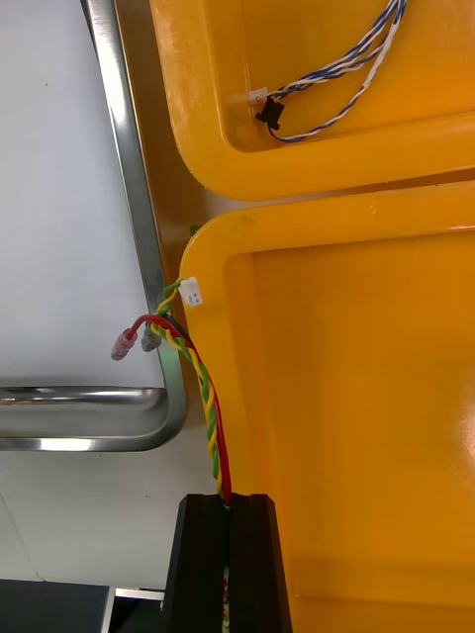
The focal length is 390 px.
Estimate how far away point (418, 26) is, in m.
0.156
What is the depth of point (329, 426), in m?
0.231
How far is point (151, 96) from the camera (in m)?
0.182
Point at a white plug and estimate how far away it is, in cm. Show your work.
Location: (190, 291)
Opposite edges: (185, 279), (194, 306)
Size in pixels = sqrt((194 - 185)^2 + (306 - 279)^2) = 28 px
Physical size: about 1.1 cm
Depth = focal length * physical size / size in pixels = 390 * 1.1 / 28 = 15.3 cm
